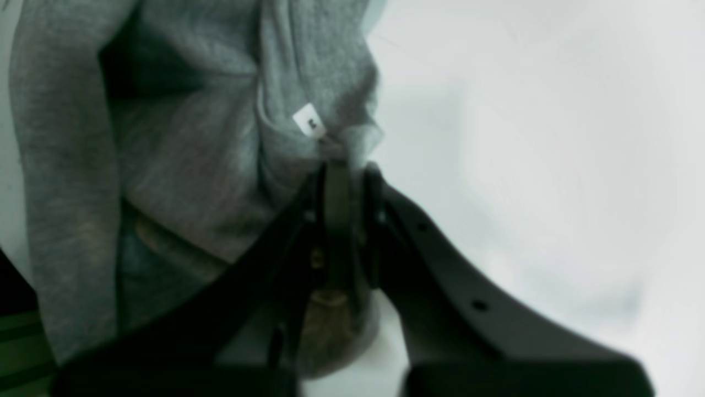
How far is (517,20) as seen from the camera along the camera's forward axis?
12.6cm

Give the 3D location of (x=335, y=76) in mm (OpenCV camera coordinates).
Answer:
(-7, -48, 119)

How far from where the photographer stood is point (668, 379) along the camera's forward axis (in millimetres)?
118

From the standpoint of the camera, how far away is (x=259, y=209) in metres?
0.120

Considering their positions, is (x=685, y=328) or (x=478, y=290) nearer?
(x=478, y=290)

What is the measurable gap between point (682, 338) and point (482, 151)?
108 millimetres

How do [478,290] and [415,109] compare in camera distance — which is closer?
[478,290]

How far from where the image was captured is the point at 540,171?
4.81 inches

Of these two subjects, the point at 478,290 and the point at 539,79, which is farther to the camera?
the point at 539,79

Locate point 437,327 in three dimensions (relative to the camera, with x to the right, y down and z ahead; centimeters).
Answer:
(1.9, 2.8, 6.7)

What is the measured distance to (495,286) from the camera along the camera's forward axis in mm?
63

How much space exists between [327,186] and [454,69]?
0.077 metres

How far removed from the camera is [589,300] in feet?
0.395

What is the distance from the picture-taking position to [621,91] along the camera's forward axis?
0.121 meters

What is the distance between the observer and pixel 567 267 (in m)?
0.121

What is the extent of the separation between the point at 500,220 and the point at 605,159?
0.048 metres

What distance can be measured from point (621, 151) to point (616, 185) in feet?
0.046

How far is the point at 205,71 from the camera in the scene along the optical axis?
0.122 metres

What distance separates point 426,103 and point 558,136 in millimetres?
55

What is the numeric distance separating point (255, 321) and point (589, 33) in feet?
0.533

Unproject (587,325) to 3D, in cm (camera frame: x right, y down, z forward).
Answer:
(9.5, 5.1, 12.1)
